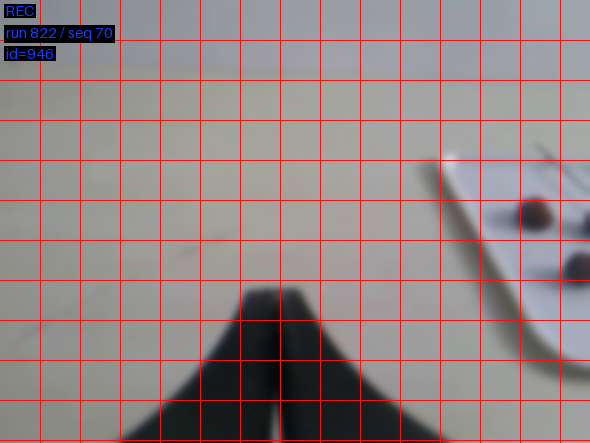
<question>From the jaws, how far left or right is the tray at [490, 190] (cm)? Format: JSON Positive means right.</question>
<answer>{"right_cm": 21.4}</answer>
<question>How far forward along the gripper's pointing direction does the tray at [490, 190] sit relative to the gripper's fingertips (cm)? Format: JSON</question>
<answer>{"answer_cm": 35.1}</answer>
